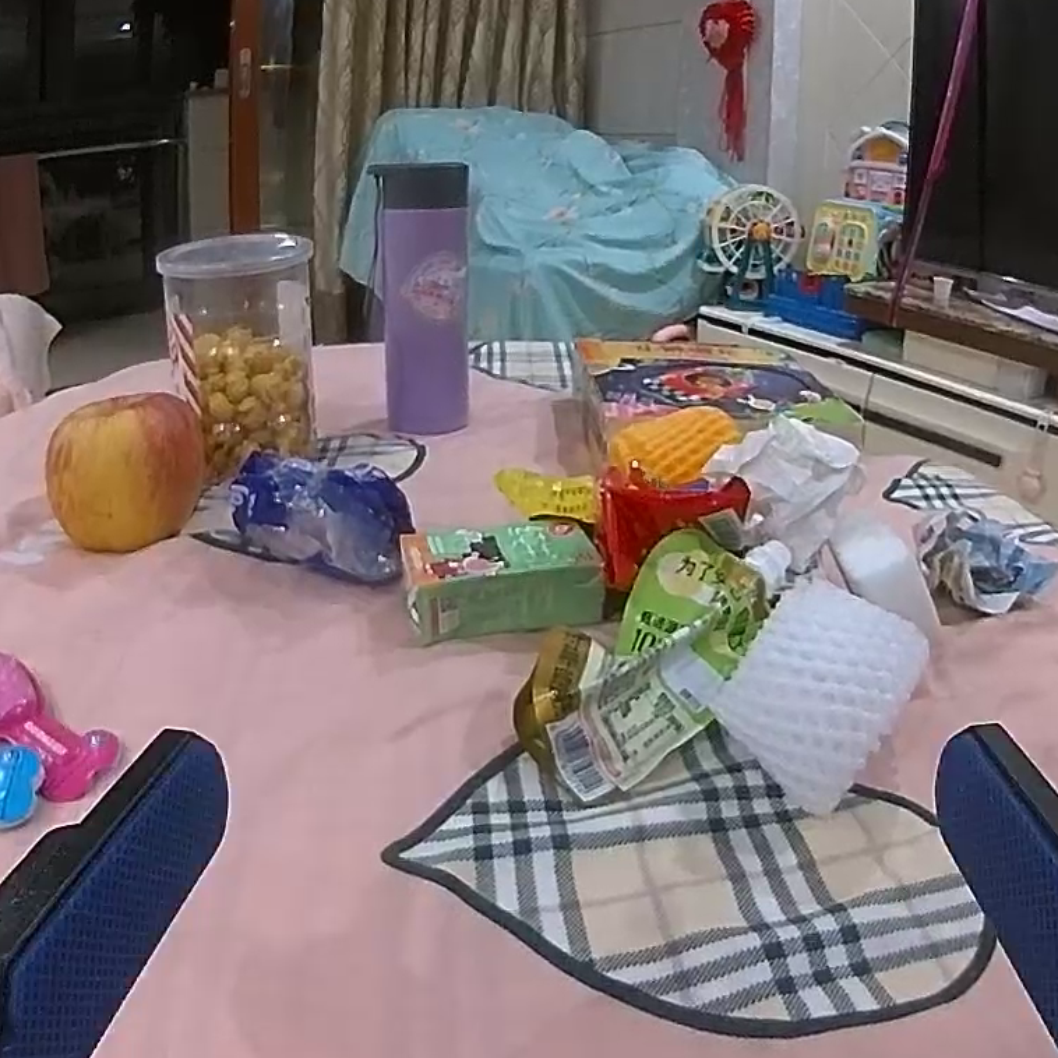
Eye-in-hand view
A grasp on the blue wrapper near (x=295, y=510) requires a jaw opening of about 4.8 centimeters.
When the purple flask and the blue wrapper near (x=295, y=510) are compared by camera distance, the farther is the purple flask.
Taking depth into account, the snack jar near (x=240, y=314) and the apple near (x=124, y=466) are 13.9 centimeters apart.
